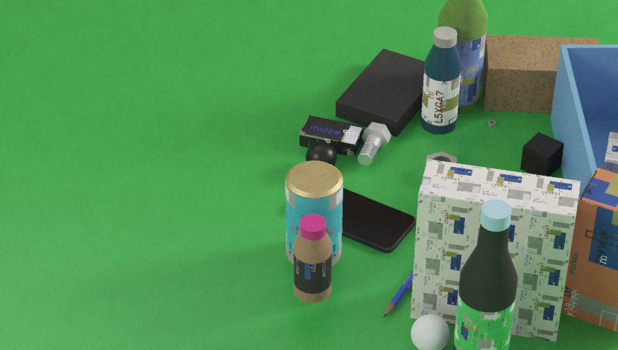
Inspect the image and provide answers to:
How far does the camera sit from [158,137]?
6.336 ft

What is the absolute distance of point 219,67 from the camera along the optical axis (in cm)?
205.3

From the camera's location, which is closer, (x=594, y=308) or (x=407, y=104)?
(x=594, y=308)

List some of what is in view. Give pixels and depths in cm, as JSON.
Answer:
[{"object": "ball", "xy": [322, 153], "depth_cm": 184.9}, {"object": "bottle", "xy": [441, 83], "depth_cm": 188.4}]

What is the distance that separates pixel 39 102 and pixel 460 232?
688 millimetres

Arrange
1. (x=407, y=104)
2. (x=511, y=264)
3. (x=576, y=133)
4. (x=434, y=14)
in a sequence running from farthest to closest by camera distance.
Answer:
(x=434, y=14) → (x=407, y=104) → (x=576, y=133) → (x=511, y=264)

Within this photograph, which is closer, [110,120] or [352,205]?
[352,205]

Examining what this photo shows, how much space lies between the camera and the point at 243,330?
1661 mm

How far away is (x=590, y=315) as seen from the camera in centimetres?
166.4

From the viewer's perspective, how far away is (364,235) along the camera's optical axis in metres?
1.773

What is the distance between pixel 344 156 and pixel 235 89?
0.676ft

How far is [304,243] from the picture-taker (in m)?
1.647

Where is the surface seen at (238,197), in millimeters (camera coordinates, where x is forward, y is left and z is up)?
(1838, 88, -29)

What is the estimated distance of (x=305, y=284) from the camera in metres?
1.678

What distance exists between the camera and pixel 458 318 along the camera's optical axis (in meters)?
1.560

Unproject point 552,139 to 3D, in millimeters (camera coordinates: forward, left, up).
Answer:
(1869, -309, 45)

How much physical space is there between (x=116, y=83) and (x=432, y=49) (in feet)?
1.471

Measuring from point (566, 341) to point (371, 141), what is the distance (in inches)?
15.38
